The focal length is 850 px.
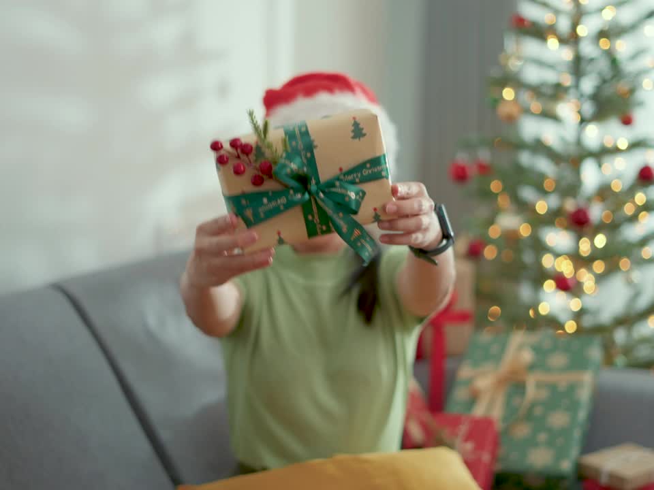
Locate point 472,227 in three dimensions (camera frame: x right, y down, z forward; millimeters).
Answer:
(494, -59, 2875)

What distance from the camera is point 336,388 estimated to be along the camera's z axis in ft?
4.55

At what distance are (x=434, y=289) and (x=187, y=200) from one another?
1.01 m

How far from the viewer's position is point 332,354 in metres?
1.40

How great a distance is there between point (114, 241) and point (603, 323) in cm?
163

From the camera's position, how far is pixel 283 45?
269cm

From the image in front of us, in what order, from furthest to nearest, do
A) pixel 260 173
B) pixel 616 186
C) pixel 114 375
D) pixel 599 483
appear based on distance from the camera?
pixel 616 186
pixel 599 483
pixel 114 375
pixel 260 173

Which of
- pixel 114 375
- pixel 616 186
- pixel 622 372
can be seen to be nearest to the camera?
pixel 114 375

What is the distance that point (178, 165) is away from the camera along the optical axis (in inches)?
83.2

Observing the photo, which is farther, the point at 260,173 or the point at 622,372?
the point at 622,372

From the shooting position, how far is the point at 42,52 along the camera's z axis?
1.61 metres

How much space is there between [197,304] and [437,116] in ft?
8.62

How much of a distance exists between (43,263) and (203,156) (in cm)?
68

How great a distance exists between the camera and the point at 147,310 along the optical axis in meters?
1.60

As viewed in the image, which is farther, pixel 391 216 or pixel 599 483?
pixel 599 483

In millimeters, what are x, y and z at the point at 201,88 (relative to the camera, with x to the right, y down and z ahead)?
(-327, -411, 2215)

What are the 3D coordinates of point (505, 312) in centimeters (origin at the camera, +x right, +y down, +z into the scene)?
(59, 22, 280)

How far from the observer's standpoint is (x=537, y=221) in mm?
2705

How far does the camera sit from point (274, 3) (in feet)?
8.61

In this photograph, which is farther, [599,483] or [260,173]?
[599,483]

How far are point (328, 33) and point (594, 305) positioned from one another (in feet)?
4.87

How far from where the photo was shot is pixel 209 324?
1.33 meters

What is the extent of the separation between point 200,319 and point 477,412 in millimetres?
954
